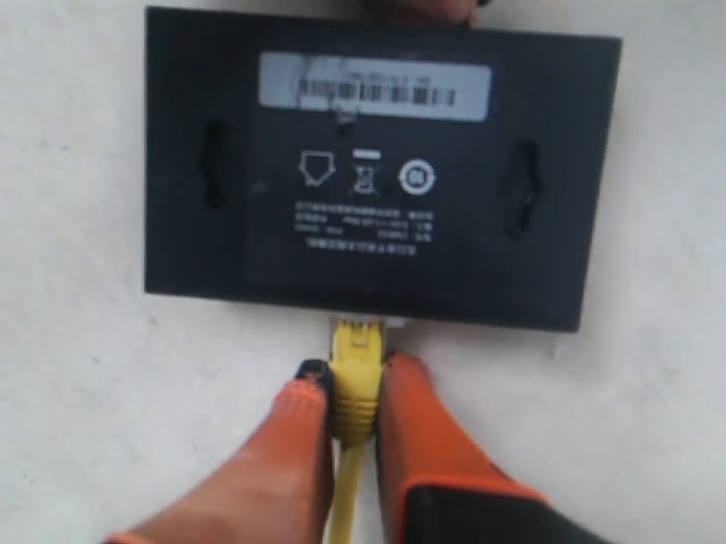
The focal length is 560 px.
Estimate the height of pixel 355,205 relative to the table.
It's 2.5 cm up.
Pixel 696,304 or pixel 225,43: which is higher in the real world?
It's pixel 225,43.
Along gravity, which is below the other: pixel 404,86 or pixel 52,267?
It's pixel 52,267.
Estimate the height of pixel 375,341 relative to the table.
It's 1.6 cm up.
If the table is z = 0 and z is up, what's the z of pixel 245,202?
It's 2.5 cm up.
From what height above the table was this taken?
It's 12.6 cm up.
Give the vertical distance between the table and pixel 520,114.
It's 2.5 cm up.
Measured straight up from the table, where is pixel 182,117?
It's 2.6 cm up.
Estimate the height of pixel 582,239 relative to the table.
It's 2.4 cm up.
